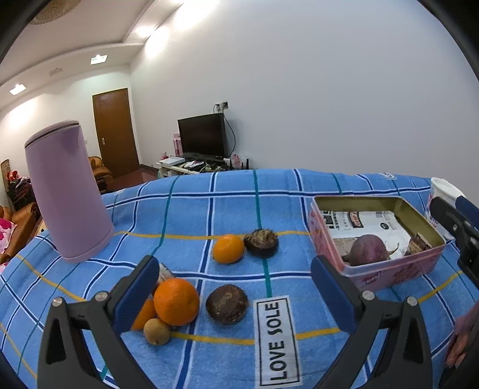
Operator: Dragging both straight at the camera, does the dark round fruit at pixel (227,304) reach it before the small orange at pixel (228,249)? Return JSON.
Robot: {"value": "yes"}
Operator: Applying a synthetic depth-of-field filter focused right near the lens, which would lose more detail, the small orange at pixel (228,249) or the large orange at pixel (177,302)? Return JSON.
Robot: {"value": "the small orange"}
